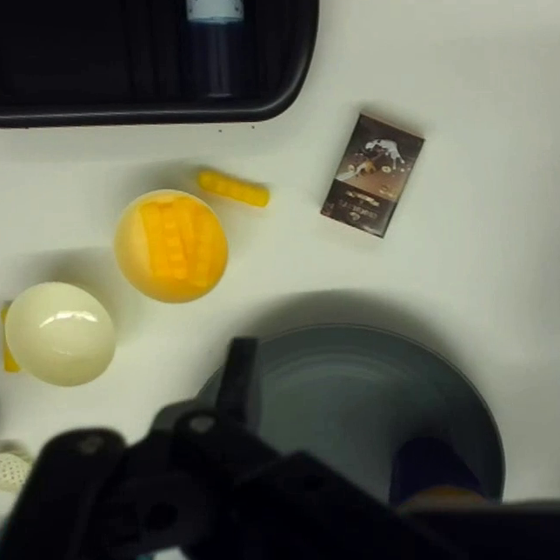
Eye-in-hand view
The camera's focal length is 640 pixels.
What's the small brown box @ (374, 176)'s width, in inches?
1.9 inches
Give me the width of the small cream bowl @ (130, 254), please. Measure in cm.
7.8 centimetres
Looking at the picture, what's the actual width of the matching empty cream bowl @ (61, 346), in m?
0.083 metres
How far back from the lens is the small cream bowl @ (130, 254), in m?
0.445 metres
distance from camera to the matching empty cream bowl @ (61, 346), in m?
0.490 metres
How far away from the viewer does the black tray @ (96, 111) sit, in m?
0.428 metres
